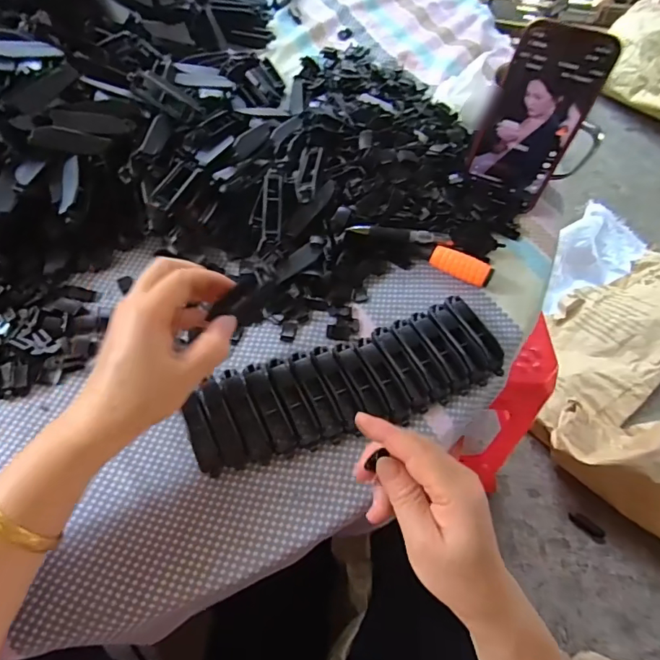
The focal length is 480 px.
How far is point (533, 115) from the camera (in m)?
0.42
